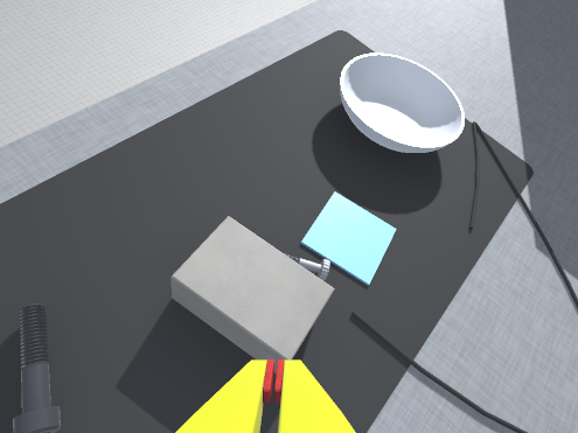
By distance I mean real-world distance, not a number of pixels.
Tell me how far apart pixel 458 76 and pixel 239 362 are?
15.39 inches

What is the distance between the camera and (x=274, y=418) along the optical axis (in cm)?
22.7

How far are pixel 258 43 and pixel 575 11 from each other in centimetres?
55.7

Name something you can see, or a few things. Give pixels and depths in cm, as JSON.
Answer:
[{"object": "block", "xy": [250, 292], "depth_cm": 22.7}, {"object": "bolt", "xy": [314, 266], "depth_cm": 27.1}, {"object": "tile", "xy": [349, 237], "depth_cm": 29.9}, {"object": "bowl", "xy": [401, 103], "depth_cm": 39.5}]

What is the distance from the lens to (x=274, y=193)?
308 mm

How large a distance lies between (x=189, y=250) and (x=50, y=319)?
85 mm

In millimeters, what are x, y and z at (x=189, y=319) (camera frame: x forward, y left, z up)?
(245, 59, -61)

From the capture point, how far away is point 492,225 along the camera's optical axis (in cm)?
34.1

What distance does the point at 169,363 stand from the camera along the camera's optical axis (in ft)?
0.754

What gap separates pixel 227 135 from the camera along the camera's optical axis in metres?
0.327

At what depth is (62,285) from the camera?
0.239 meters

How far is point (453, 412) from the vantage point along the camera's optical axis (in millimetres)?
251

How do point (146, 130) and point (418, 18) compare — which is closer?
point (146, 130)

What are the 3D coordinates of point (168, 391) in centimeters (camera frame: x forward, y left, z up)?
(22.2, 6.5, -9.4)

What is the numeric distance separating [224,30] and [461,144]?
1754 millimetres

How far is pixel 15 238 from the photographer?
0.247m
